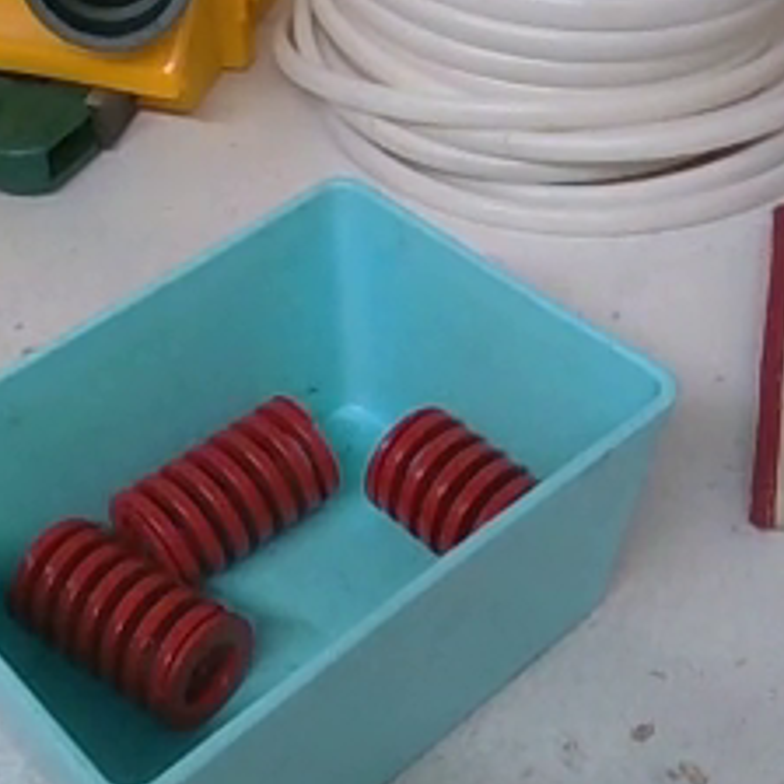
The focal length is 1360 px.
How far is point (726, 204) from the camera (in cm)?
42.3
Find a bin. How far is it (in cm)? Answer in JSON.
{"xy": [344, 764], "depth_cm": 27.1}
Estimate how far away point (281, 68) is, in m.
0.463
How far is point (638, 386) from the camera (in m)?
0.290
